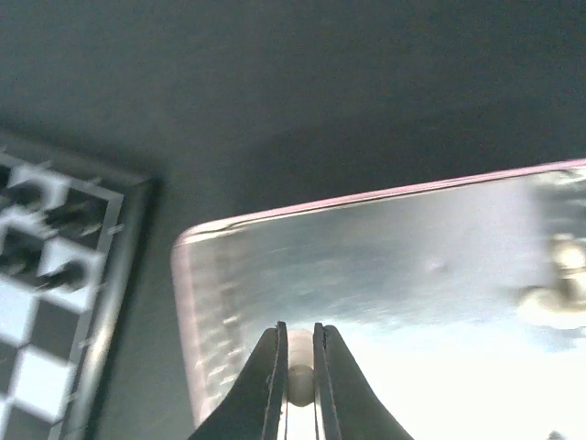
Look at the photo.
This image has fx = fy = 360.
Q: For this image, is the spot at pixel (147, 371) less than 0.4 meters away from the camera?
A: yes
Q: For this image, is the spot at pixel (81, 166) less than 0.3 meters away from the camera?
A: yes
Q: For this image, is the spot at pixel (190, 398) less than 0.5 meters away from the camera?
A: yes
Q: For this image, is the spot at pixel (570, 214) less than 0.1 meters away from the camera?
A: no
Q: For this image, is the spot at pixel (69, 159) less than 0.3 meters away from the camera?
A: yes
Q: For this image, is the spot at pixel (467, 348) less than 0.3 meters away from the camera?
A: yes
